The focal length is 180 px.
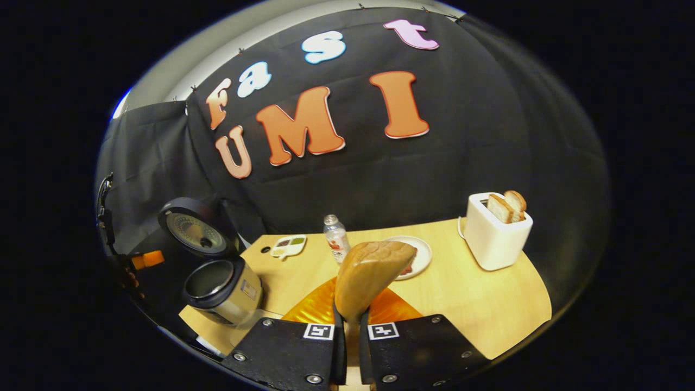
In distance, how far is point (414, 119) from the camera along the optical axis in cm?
53.3

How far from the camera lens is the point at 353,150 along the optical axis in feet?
2.087

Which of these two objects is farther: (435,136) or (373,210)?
(373,210)

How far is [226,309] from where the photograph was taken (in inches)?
9.56

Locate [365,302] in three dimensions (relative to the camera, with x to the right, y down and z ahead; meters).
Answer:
(0.009, 0.063, 0.079)

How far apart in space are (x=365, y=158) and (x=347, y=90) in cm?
31.4

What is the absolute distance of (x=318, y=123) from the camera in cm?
61.3

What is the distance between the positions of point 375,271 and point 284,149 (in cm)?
74.1

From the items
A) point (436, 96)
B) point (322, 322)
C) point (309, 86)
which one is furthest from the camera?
point (309, 86)

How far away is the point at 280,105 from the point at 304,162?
1.023 feet

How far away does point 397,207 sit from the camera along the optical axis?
0.695 meters

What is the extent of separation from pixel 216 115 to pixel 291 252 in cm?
94.7

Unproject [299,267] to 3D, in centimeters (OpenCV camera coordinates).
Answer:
(-17.4, 27.5, 56.3)

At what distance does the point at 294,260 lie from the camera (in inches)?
24.05

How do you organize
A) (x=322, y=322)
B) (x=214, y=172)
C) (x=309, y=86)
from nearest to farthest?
(x=322, y=322)
(x=309, y=86)
(x=214, y=172)

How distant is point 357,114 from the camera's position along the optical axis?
57.2 centimetres

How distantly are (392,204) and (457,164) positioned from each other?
0.323 m

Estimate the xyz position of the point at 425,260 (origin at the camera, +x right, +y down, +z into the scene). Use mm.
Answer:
(219, 195, 430)

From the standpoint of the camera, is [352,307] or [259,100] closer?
[352,307]

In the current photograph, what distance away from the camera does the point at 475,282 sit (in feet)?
0.961

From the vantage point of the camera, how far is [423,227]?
2.023ft

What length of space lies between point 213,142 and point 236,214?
1.870 feet
